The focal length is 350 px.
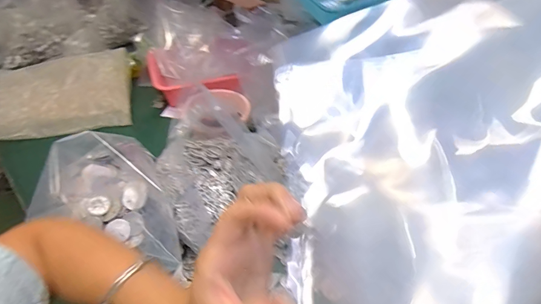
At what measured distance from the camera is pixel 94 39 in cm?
103.5

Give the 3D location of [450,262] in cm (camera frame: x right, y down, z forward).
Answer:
(10.6, 6.6, 21.9)

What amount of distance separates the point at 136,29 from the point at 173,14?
307 mm

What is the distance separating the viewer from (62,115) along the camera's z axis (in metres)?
0.816

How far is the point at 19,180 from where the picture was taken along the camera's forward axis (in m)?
0.724

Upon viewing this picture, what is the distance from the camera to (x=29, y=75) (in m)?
0.816

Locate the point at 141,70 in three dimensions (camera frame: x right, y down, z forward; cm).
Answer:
(-36.6, -23.1, 96.4)

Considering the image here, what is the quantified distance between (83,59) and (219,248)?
0.859 m

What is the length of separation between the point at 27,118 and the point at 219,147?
53.4 centimetres

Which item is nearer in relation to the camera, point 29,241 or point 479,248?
point 479,248

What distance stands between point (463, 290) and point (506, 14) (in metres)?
0.198

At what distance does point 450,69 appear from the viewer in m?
0.295

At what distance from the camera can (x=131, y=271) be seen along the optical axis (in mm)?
290

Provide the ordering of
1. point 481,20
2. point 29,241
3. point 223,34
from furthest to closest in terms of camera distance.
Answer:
point 223,34
point 29,241
point 481,20

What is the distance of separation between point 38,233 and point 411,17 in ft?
1.298

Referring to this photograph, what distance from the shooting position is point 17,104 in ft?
2.603

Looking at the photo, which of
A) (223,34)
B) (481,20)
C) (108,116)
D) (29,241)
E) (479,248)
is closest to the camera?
(479,248)

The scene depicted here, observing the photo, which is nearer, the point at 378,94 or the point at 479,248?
the point at 479,248

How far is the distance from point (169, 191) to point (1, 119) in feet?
1.771

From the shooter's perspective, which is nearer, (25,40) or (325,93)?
(325,93)

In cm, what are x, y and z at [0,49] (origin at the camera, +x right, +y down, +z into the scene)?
(-81.7, -31.1, 99.4)

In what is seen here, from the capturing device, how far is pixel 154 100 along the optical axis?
916mm

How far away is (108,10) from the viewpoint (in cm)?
109.7
